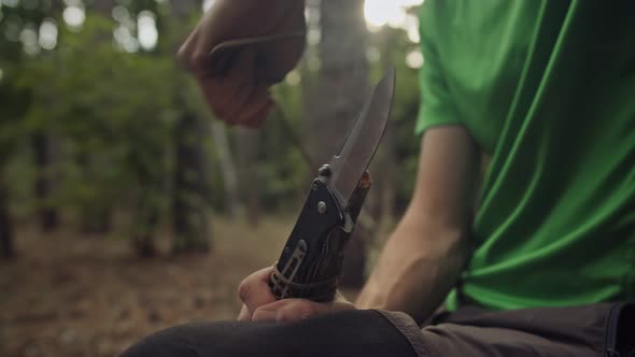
Q1. How much length does the folding knife have?
A1. about 0.180 m

Q2. How wide do my fingers need to spread to hold the folding knife?
A2. about 0.038 m

